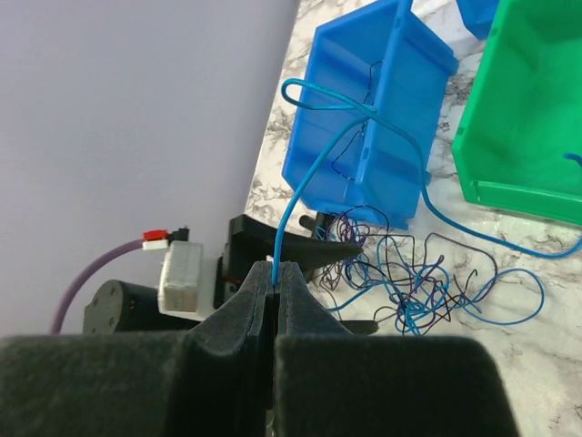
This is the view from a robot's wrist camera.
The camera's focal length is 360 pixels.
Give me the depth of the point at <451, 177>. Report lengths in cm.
Around 40.4 cm
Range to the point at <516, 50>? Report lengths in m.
Around 0.321 m
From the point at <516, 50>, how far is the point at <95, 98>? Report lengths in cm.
Around 64.1 cm
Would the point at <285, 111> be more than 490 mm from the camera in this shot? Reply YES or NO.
YES
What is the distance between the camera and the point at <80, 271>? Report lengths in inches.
Around 26.6 in
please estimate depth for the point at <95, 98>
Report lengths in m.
Around 0.632 m
